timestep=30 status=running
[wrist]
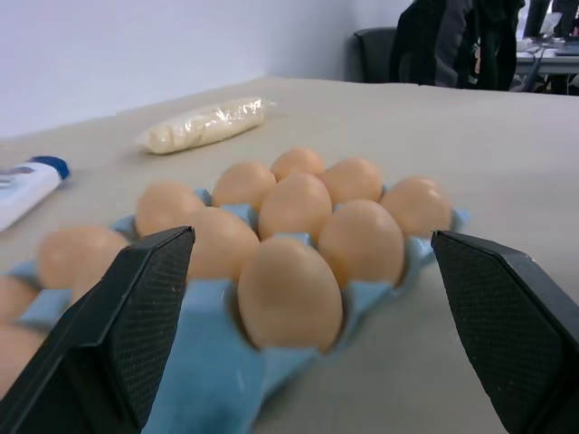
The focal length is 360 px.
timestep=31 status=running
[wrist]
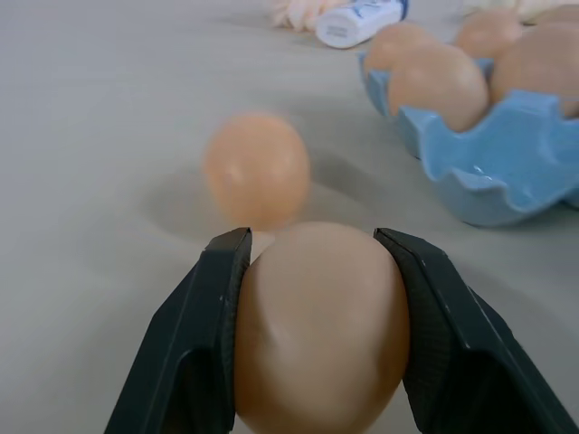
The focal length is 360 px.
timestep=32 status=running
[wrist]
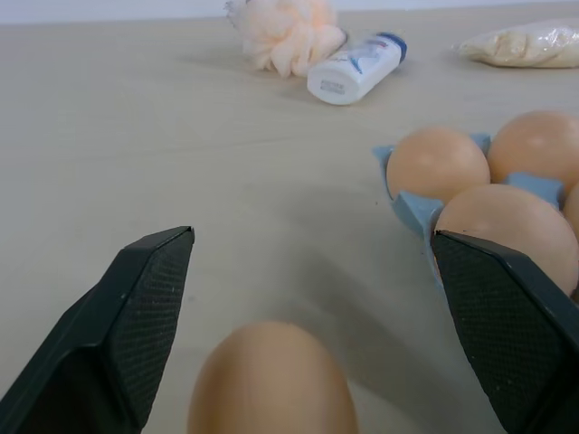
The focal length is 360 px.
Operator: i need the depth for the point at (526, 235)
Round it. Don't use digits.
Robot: Ten centimetres.
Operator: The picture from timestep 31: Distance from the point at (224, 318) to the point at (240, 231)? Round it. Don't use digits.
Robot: Four centimetres.
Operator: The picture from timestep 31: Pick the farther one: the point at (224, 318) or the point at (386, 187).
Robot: The point at (386, 187).
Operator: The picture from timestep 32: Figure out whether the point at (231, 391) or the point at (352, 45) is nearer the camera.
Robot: The point at (231, 391).
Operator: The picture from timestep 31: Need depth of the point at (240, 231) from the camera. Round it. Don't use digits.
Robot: Ten centimetres.
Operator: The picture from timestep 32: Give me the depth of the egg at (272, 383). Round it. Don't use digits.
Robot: Eight centimetres.
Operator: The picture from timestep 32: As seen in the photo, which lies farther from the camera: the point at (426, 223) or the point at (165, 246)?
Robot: The point at (426, 223).
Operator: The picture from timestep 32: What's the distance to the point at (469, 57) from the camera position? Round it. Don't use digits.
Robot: Thirty-eight centimetres.
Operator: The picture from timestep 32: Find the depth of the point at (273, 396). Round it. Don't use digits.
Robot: Eight centimetres.
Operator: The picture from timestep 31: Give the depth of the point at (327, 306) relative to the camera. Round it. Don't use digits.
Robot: Seven centimetres.
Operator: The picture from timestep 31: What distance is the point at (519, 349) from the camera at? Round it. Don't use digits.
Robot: Six centimetres.
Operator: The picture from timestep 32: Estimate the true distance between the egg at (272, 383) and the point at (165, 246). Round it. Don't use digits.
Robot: Four centimetres.
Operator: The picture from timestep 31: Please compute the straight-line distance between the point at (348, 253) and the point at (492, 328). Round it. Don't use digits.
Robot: Three centimetres.
